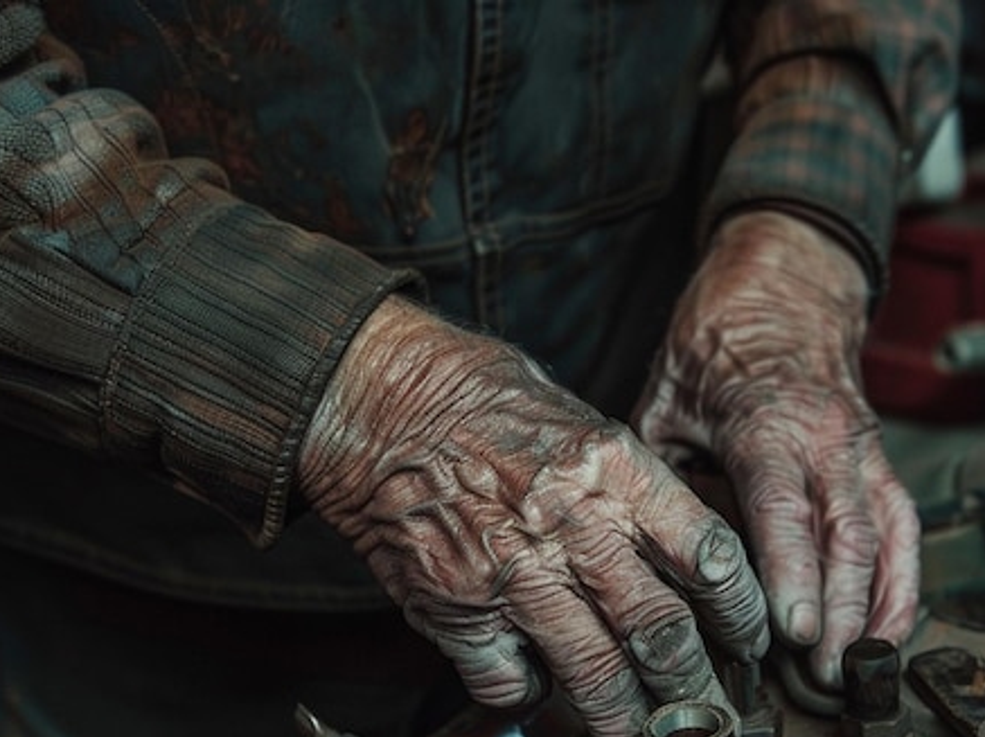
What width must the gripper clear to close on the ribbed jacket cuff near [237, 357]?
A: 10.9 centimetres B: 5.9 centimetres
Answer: A: 10.9 centimetres
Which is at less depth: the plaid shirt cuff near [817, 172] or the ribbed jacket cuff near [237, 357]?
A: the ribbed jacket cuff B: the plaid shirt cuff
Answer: A: the ribbed jacket cuff
